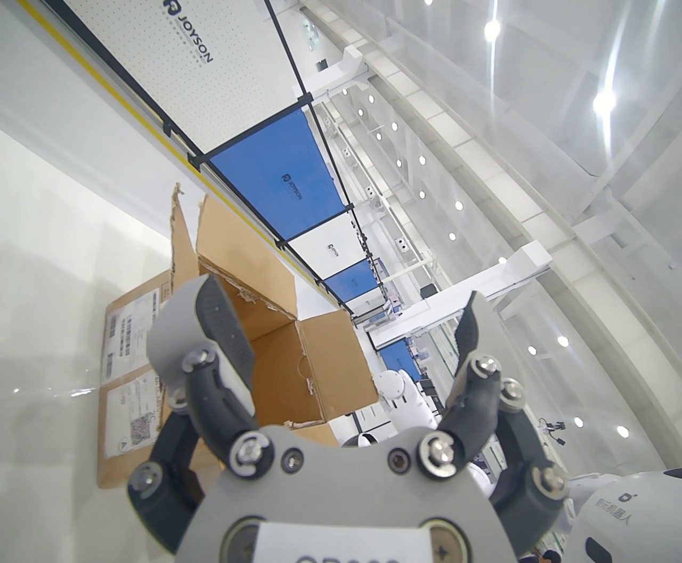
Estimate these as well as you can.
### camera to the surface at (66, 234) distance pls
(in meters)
Looks like 0.34 meters.

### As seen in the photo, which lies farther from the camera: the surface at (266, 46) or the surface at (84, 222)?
The more distant is the surface at (266, 46).

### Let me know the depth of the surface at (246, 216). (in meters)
2.75 meters.

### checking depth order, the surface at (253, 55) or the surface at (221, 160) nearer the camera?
the surface at (253, 55)

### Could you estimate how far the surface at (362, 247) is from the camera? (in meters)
Close to 4.08 meters.

